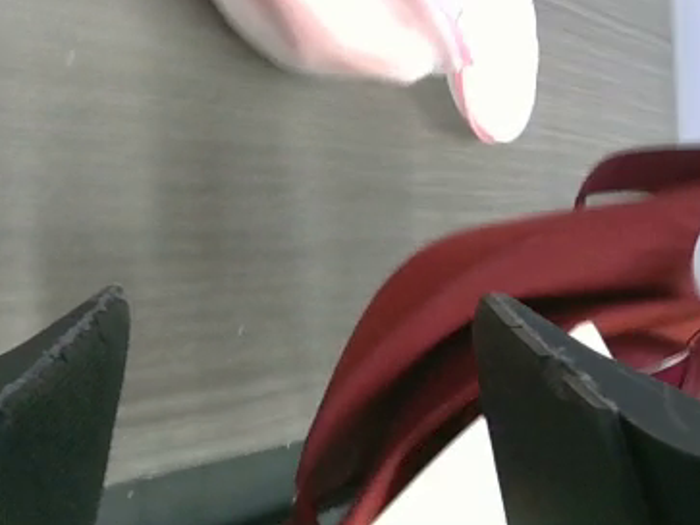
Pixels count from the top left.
The spot at pixel 369,475 is how far from the camera in mm?
Answer: 206
Find the distance between the spot at pixel 157,118 and the camera. In mm, please.
Answer: 322
what depth is the spot at pixel 415,473 at
In mm, please.
Answer: 202
Is it the spot at pixel 58,47 or the spot at pixel 288,487 that's closer to the camera?
Answer: spot at pixel 58,47
From the viewpoint of this shot, is the spot at pixel 188,286 under 400 millimeters away?
Answer: yes
Judging from the image, how far is the spot at pixel 188,286 from the spot at pixel 369,475 in mm?
Answer: 156
I need to know: is the spot at pixel 625,504 over 50 millimeters from the camera?
Answer: yes
Give the 3D distance separating the spot at pixel 58,47 and the spot at pixel 157,118. In mm, please.
Answer: 50
